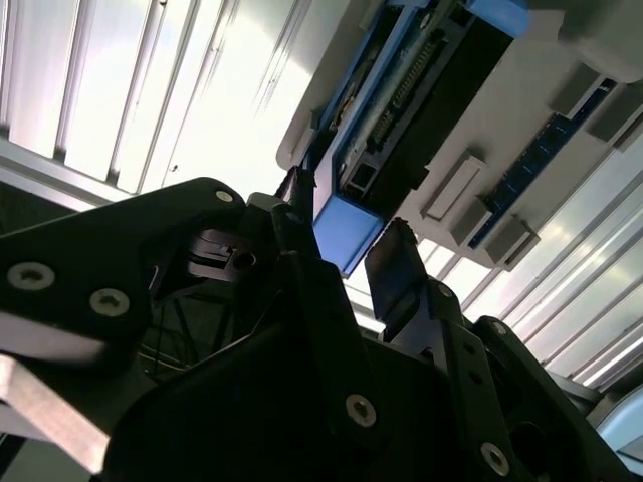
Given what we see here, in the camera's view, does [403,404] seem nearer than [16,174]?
Yes

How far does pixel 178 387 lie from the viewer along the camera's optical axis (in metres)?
0.063

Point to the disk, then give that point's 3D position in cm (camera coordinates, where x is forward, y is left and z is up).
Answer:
(347, 229), at (14.2, -1.0, 0.3)

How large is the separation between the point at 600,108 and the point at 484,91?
7.9cm

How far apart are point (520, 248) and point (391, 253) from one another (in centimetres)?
20.3

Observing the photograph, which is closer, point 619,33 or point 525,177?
point 619,33

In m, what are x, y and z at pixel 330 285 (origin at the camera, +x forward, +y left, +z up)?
(0.089, -0.002, -0.010)

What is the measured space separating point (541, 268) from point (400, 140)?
27.8cm

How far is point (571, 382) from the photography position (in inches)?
16.56

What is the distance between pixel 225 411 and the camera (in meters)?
0.062

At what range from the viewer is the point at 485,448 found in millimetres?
67

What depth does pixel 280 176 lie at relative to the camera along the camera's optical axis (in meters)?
0.305

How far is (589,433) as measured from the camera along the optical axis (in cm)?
8.7

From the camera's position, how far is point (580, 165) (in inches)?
11.39

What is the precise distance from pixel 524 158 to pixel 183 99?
0.796 ft

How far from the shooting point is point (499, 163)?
0.942 feet

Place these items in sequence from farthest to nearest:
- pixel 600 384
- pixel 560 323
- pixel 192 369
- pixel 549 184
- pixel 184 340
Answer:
pixel 184 340, pixel 600 384, pixel 560 323, pixel 549 184, pixel 192 369

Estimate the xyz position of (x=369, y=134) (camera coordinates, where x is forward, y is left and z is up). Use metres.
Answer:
(0.135, -0.017, 0.035)
